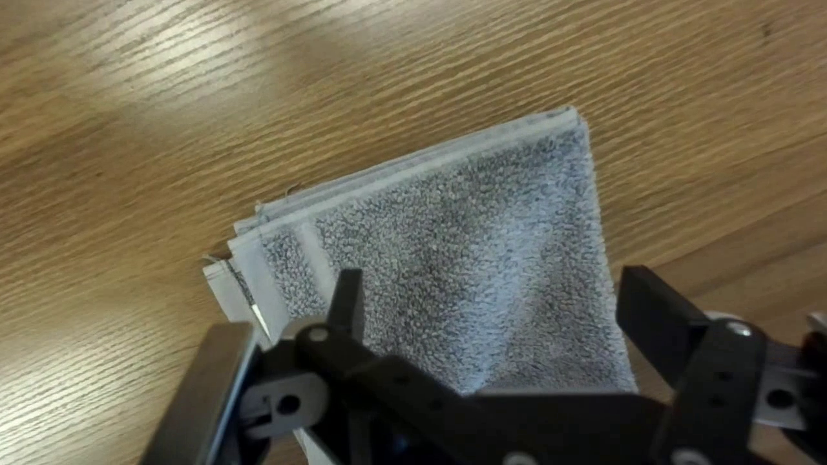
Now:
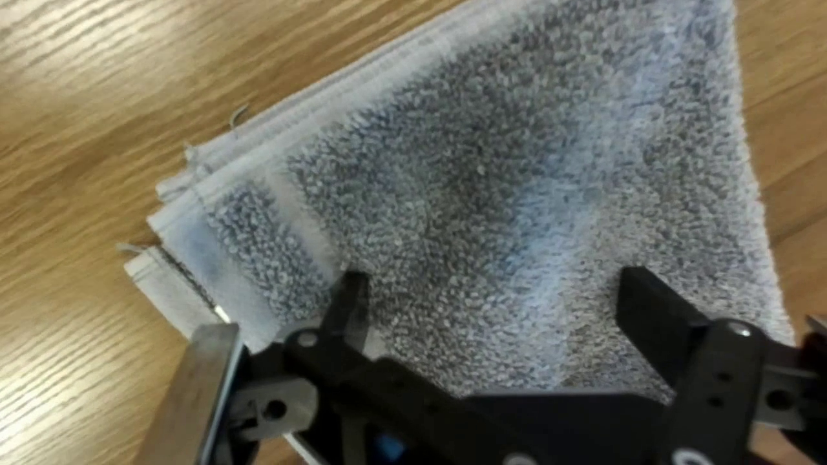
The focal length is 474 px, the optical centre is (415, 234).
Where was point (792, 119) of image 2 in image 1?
[779, 172]
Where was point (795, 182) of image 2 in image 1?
[782, 219]
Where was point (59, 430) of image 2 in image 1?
hidden
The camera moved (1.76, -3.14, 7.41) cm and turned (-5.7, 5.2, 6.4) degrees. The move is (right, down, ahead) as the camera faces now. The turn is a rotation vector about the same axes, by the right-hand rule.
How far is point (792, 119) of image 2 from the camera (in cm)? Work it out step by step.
In image 1: (779, 172)
Lens distortion: small
Corrected for the turn = (779, 172) rotated by (5.7, -5.2, -6.4) degrees = (711, 92)
Parallax in x = 711 − 792 = -81 px
Pixels from centre = 711 − 415 = 296 px
Depth = (focal length × move right − pixels from centre × move ahead) / parallax = (474 × 1.76 − 296 × 7.41) / (-81) = (834.24 − 2193.36) / (-81) = -1359.12 / (-81) = 16.8 cm
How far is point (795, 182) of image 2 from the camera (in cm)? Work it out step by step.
In image 1: (782, 219)
Lens distortion: small
Corrected for the turn = (782, 219) rotated by (5.7, -5.2, -6.4) degrees = (715, 137)
Parallax in x = 715 − 795 = -80 px
Pixels from centre = 715 − 415 = 300 px
Depth = (focal length × move right − pixels from centre × move ahead) / parallax = (474 × 1.76 − 300 × 7.41) / (-80) = (834.24 − 2223) / (-80) = -1388.76 / (-80) = 17.4 cm
